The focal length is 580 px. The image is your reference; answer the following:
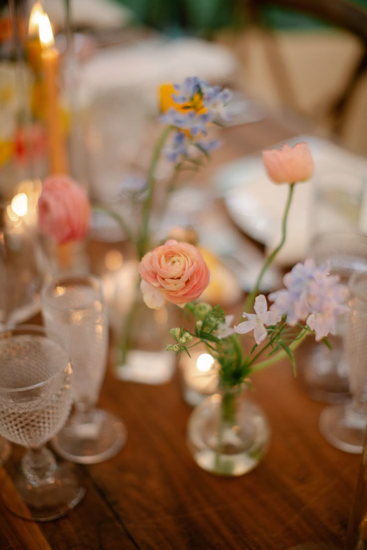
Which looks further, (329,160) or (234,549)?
(329,160)

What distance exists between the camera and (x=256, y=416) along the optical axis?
0.69 metres

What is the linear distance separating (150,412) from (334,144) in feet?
2.67

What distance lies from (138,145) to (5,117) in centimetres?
31

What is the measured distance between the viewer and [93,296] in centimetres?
65

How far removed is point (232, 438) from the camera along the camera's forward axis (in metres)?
0.67

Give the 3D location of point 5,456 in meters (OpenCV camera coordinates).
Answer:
(-0.20, 0.21, 0.67)

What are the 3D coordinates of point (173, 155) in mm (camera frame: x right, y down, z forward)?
(-11, -133, 641)

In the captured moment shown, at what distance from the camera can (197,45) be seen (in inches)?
72.5

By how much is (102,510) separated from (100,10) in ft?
6.45

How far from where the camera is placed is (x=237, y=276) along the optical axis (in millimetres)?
913

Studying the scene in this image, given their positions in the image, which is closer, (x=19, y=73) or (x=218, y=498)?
(x=218, y=498)

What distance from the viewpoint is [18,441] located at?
563 mm

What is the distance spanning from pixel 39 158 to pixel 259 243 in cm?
41

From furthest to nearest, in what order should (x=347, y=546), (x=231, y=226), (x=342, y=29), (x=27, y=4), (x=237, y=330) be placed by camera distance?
(x=342, y=29) > (x=27, y=4) > (x=231, y=226) > (x=347, y=546) > (x=237, y=330)

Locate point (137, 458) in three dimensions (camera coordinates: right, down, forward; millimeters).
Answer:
(-53, 212, 668)

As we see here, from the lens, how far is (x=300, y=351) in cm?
83

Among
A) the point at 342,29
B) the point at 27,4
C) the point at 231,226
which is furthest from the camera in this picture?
the point at 342,29

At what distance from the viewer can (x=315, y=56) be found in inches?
113

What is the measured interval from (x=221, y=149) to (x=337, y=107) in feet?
5.07

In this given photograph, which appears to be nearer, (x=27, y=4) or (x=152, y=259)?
(x=152, y=259)

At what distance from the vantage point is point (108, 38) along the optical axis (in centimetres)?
183

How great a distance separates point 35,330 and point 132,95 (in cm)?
61
